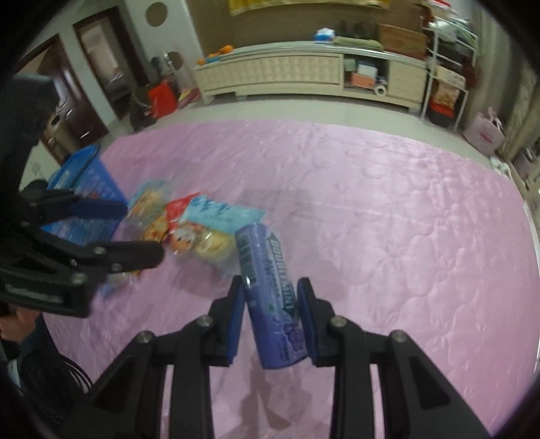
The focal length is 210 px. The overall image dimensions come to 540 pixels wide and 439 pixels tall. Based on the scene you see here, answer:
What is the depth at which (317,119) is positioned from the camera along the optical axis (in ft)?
3.522

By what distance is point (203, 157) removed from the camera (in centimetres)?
32.0

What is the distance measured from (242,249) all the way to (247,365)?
11.8cm

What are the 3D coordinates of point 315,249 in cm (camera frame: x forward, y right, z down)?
(20.2, 4.4, 2.0)

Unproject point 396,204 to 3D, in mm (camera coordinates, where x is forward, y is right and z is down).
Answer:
(211, 148, -29)

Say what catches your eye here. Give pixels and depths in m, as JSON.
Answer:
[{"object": "purple cylindrical mint tube", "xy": [270, 297], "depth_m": 0.095}]

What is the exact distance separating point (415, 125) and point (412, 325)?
53.69 inches

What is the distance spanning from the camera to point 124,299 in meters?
0.203

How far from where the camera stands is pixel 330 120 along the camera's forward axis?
1.052 meters

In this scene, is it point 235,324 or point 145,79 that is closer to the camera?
point 235,324

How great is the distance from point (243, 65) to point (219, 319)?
159.3 cm

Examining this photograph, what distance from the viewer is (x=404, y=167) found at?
0.239 metres

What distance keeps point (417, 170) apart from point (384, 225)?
124 millimetres

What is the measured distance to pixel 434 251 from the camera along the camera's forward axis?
0.561 feet

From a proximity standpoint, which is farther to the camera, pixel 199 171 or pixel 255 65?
pixel 255 65

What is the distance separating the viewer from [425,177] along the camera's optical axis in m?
0.224

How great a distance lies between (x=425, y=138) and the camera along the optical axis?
2.901ft

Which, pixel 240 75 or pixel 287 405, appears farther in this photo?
pixel 240 75
